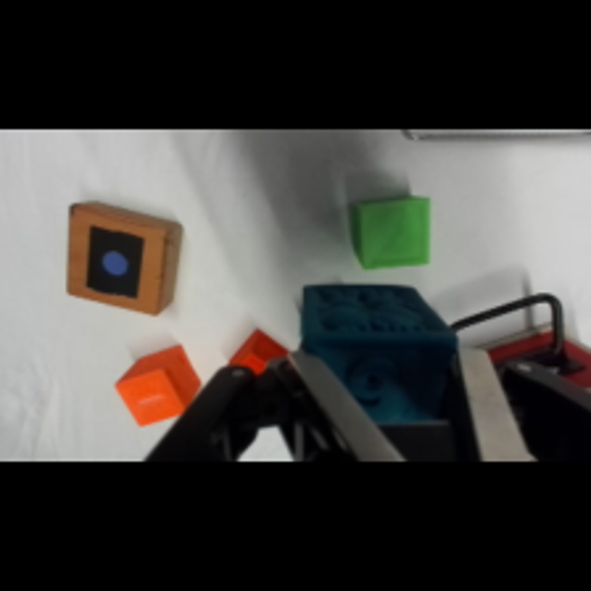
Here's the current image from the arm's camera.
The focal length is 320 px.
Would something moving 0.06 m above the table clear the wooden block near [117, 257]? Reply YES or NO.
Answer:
YES
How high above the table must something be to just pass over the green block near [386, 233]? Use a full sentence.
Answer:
Measured up from the table, the highest point of the green block near [386, 233] is at 0.049 m.
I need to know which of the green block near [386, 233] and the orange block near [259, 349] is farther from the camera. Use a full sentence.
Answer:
Between the green block near [386, 233] and the orange block near [259, 349], the more distant from the lens is the orange block.
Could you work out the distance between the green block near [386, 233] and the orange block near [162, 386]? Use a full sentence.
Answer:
Measured point to point, the green block near [386, 233] and the orange block near [162, 386] are 0.257 m apart.
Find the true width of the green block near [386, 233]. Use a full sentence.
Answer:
For the green block near [386, 233], the width is 0.060 m.
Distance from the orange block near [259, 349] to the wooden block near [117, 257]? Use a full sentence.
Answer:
Between the wooden block near [117, 257] and the orange block near [259, 349], the distance is 0.157 m.
